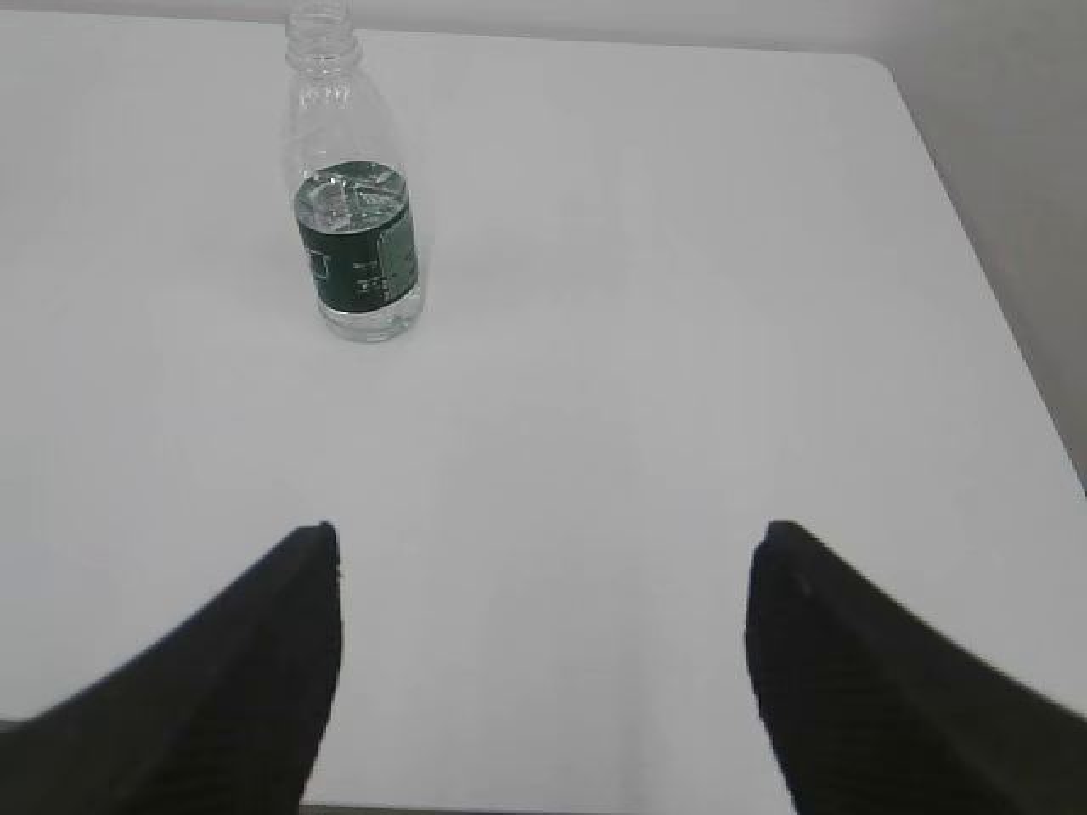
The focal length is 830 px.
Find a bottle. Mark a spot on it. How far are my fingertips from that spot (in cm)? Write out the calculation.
Where the fingertips would meet: at (539, 551), depth ≈ 12.1 cm
Bottle: at (342, 157), depth ≈ 38.7 cm
Forward = object depth - fingertip depth = 38.7 - 12.1 = 26.6 cm
Right of the fingertips ≈ -9.4 cm
Down from the fingertips ≈ -12.7 cm
Total distance = √(forward² + right² + down²) = √(26.6² + (-9.4)² + (-12.7)²) = 30.9 cm
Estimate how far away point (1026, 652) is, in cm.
35.7
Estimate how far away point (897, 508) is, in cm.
40.1
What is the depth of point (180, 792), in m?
0.068
